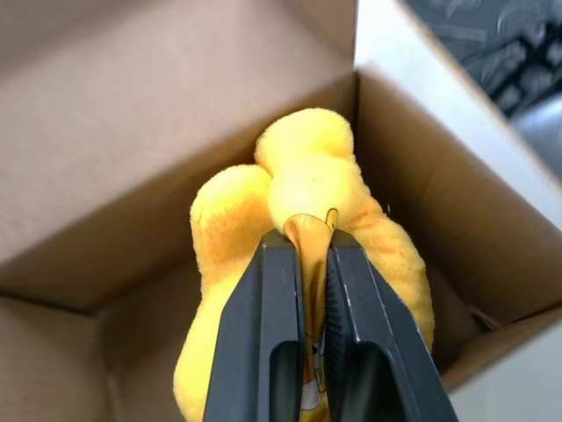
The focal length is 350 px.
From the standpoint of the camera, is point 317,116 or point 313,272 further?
point 317,116

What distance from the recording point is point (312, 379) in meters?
0.080

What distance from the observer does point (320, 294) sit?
0.076 metres

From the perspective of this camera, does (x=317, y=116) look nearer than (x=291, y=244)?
No

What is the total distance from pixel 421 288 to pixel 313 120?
65mm

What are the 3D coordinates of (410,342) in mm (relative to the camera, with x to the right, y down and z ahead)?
(23, 23, 61)

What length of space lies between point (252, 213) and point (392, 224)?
5.1 centimetres

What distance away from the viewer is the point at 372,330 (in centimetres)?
6.0

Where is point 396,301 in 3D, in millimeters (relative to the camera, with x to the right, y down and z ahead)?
(22, 17, 66)

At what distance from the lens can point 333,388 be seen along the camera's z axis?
0.072 metres

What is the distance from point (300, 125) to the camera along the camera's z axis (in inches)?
4.53

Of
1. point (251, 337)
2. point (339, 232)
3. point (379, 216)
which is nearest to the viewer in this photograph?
point (251, 337)

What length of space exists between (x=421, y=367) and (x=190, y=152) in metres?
0.095

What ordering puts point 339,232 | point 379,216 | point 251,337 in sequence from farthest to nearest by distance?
point 379,216 > point 339,232 > point 251,337

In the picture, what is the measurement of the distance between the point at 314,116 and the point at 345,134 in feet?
0.040

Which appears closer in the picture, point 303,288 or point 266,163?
point 303,288

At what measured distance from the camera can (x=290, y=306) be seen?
0.063 m

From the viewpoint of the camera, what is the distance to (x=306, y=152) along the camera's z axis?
108mm

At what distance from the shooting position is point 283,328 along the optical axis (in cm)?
6.1

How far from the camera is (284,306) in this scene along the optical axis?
0.063 m

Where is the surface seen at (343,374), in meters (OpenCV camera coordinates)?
(0.012, 0.030, 0.065)
